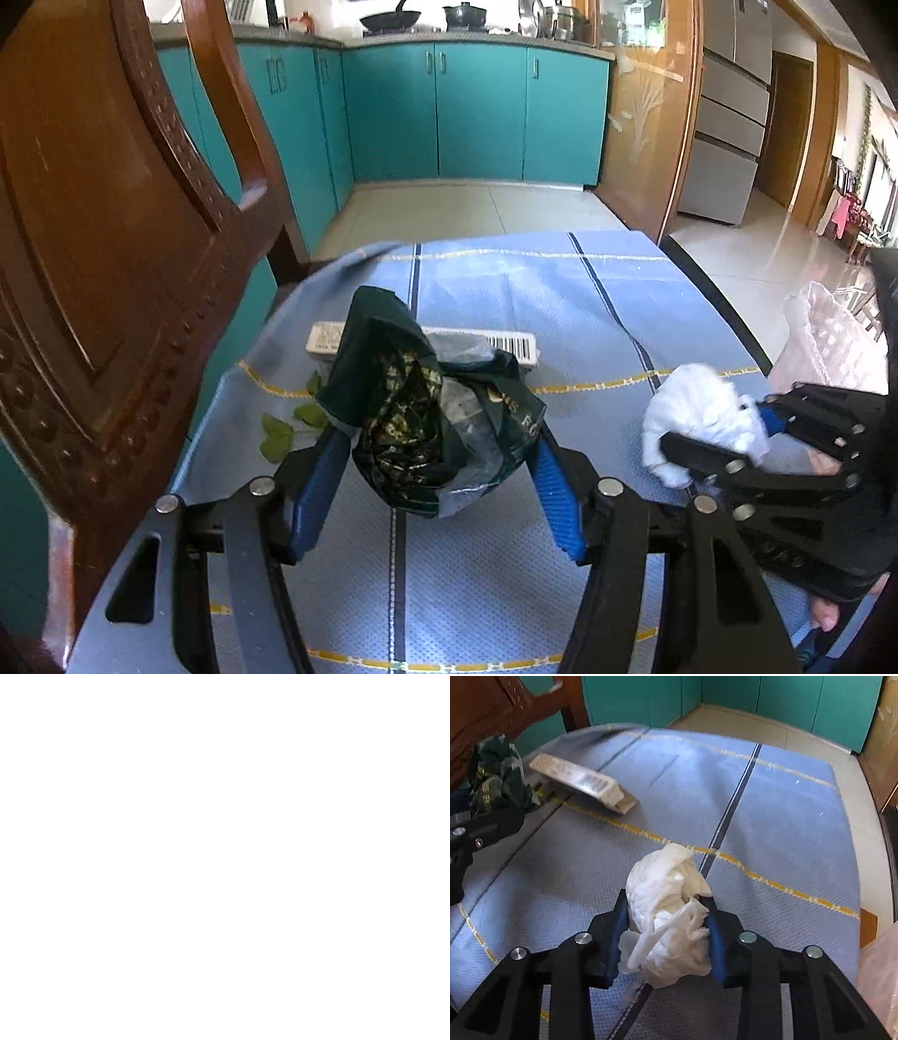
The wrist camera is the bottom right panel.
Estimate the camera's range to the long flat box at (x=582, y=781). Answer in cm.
16.9 cm
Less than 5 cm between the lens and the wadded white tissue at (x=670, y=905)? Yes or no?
no
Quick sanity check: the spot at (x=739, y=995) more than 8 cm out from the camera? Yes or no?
yes
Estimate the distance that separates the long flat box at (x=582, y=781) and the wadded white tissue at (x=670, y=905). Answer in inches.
5.1 in
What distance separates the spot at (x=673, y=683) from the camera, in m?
0.954 m
